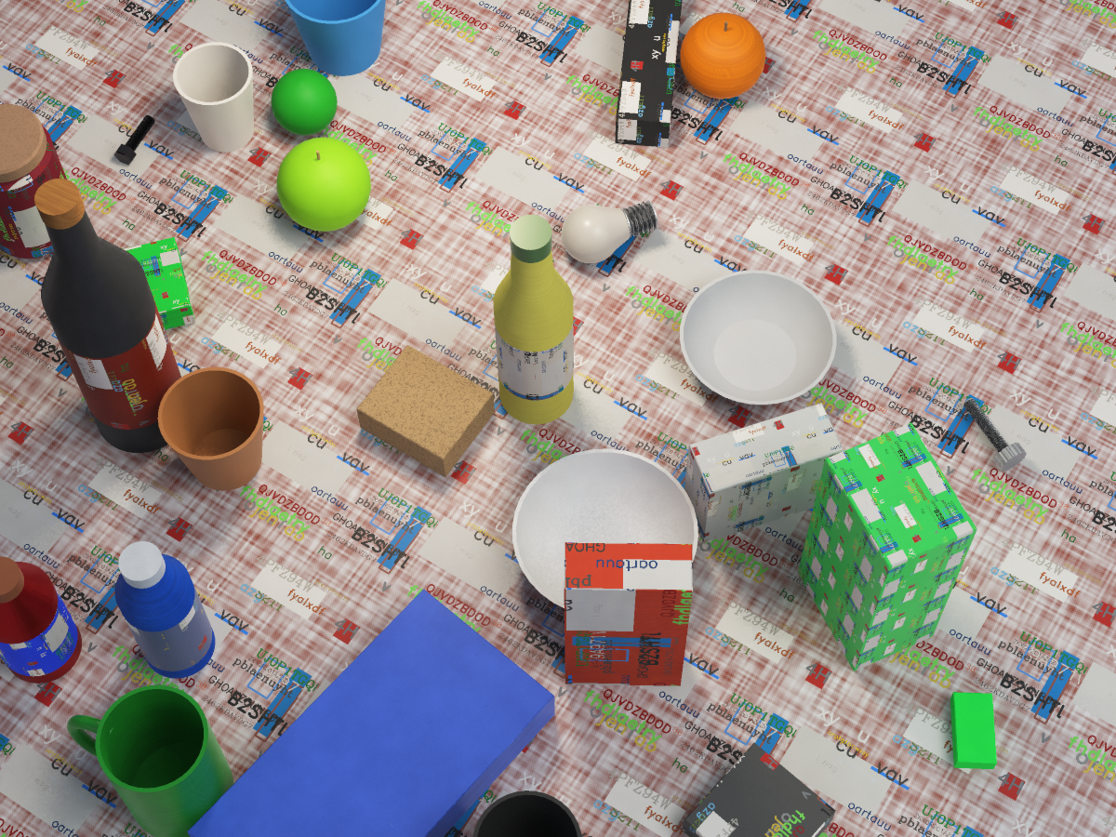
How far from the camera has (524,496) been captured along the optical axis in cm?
151.5

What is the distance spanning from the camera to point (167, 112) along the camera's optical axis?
1.74 meters

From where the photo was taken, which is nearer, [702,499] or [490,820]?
[490,820]

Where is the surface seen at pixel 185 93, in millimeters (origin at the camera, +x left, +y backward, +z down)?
(316, -1680, -276)

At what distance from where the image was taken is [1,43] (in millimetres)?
1777

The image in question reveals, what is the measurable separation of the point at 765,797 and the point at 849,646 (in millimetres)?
135

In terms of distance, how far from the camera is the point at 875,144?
171.6 cm

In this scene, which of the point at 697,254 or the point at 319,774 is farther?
the point at 697,254

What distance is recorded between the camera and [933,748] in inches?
57.31

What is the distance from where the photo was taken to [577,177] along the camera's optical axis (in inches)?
67.00

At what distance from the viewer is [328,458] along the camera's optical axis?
157.4 centimetres

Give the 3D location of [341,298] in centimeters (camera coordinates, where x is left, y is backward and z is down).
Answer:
(18.0, -164.6, -10.0)

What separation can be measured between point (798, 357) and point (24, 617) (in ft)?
2.10

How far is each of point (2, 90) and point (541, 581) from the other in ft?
2.24

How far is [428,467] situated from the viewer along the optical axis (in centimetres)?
156.8

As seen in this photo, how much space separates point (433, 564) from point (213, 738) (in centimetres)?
24.1

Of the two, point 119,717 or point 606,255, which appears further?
point 606,255

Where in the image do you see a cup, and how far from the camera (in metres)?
[218, 94], 1.719 metres

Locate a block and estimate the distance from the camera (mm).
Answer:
(973, 730), 1446 mm
